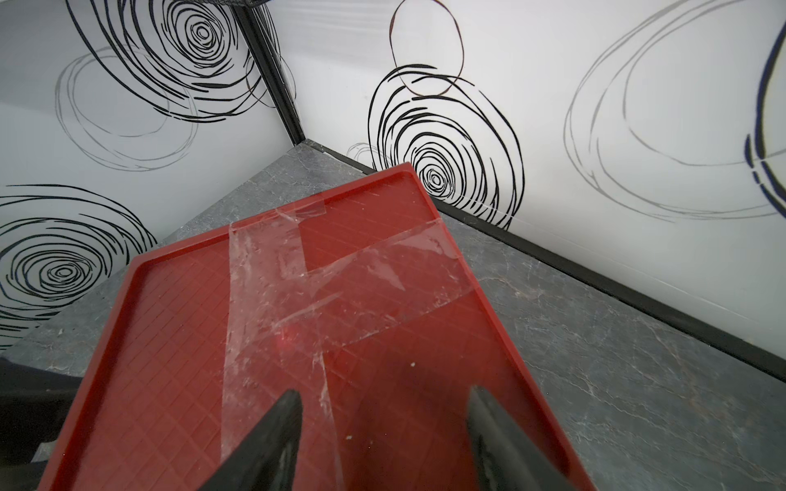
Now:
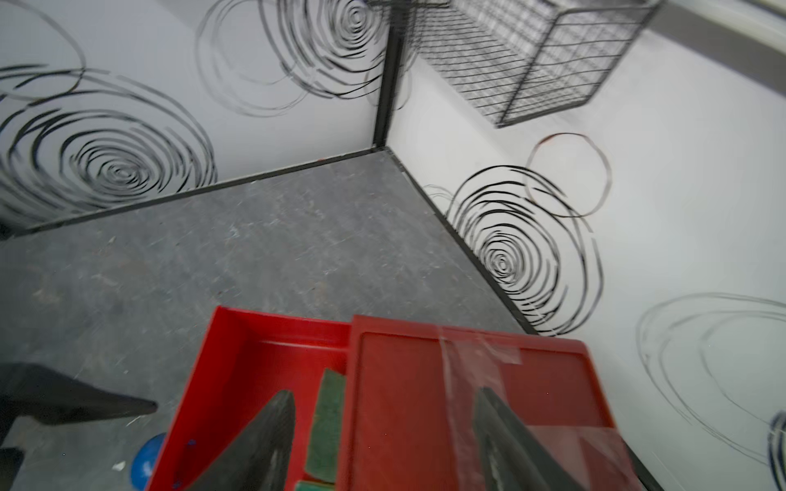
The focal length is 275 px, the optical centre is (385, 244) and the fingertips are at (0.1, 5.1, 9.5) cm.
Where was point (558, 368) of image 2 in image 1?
[376, 200]
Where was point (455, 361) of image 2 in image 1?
[246, 244]
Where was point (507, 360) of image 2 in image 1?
[307, 217]
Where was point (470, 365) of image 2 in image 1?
[263, 241]
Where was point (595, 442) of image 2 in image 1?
[411, 241]
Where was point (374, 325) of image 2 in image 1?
[155, 253]
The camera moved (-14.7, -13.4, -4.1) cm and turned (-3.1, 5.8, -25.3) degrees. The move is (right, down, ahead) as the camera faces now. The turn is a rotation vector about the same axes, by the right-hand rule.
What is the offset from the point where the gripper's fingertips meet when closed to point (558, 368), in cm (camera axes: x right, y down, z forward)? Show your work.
In image 1: (376, 200)
Lens distortion: small
With the camera's turn undone = (376, 200) rotated by (3.1, -5.8, 25.3) degrees = (372, 179)
Parallax in y = 179 - 368 = -189 px
Pixels from centre = 179 - 244 = -65 px
Depth = (focal length · move down - pixels from centre · move ahead) / parallax = (275 · (-13.4) - (-65) · (-4.1)) / (-189) = (-3685 - 266.5) / (-189) = -3951.5 / (-189) = 20.9 cm
Right of the camera ≈ 13.2 cm
Down from the camera ≈ 8.8 cm
From the fingertips = (right, down, depth) - fingertips = (13.2, 8.8, 20.9) - (0.1, 5.1, 9.5) = (13.1, 3.7, 11.4) cm
Between the fingers? no
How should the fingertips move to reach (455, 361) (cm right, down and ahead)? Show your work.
In image 1: (246, 244)
Lens distortion: small
With the camera's turn undone = (246, 244) rotated by (3.1, -5.8, 25.3) degrees = (227, 159)
Parallax in x = 227 - 455 = -228 px
Pixels from centre = 227 - 385 = -158 px
Depth = (focal length · move right - pixels from centre · move ahead) / parallax = (275 · (-14.7) - (-158) · (-4.1)) / (-228) = (-4042.5 - 647.8) / (-228) = -4690.3 / (-228) = 20.6 cm
Right of the camera ≈ 5.3 cm
Down from the camera ≈ 8.2 cm
From the fingertips = (right, down, depth) - fingertips = (5.3, 8.2, 20.6) - (0.1, 5.1, 9.5) = (5.2, 3.1, 11.1) cm
Between the fingers? no
